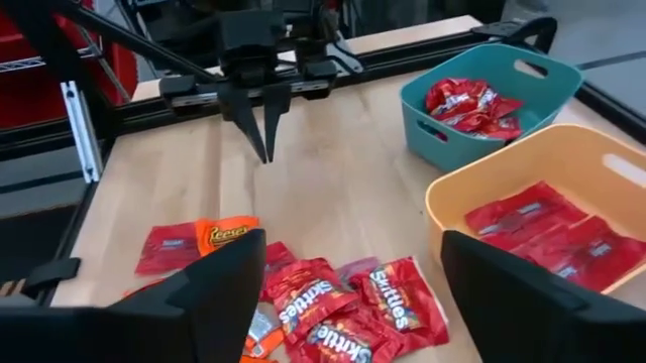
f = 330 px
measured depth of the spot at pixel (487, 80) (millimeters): 491
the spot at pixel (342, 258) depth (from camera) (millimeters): 349
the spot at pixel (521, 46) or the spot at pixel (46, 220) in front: spot at pixel (521, 46)
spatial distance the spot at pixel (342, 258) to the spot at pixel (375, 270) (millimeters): 42
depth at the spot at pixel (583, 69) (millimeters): 2060
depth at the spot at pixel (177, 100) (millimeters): 336
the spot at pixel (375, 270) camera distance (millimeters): 322
